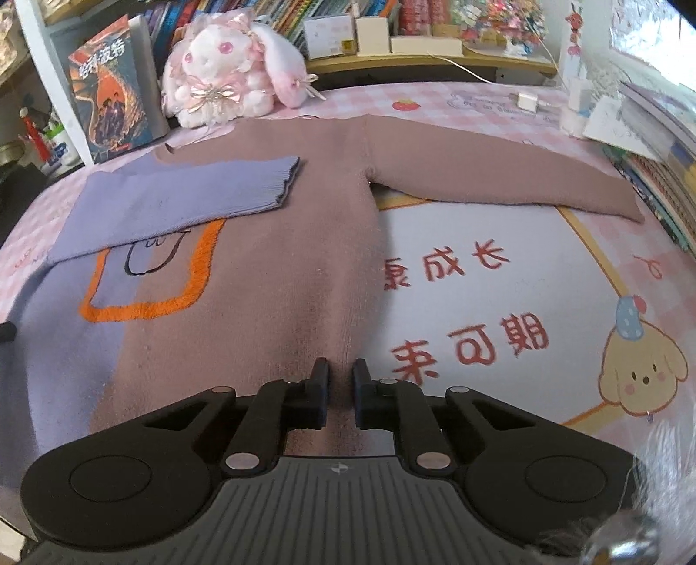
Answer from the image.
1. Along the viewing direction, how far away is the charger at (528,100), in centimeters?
Maybe 33.6 cm.
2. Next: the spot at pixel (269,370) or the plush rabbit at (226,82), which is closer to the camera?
I'd say the spot at pixel (269,370).
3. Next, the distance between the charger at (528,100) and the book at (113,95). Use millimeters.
I get 617 mm.
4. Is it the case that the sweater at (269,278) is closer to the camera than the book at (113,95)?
Yep.
